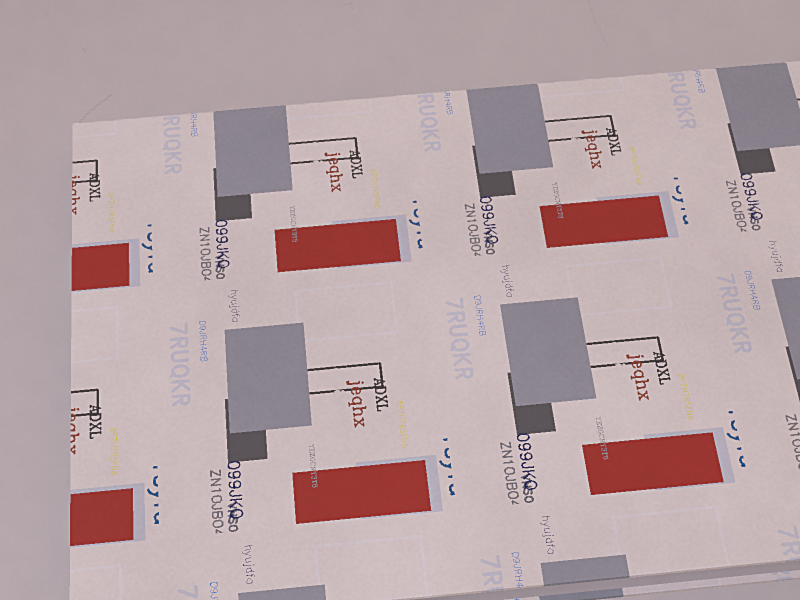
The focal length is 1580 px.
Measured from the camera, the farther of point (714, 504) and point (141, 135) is point (141, 135).
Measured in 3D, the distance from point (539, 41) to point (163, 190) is 0.10 metres.
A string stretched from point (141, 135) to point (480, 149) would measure 0.08 metres.
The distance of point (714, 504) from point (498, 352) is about 0.05 metres.
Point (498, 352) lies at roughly 0.32 metres from the camera.
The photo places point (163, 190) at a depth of 0.34 metres.
